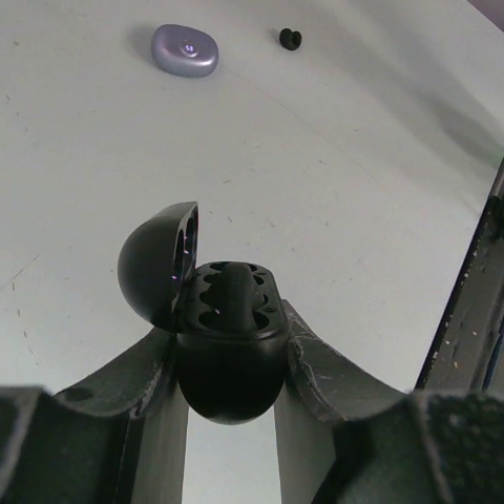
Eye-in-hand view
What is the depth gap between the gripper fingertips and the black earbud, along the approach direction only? 41.5 cm
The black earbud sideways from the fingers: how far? Right by 5.8 cm
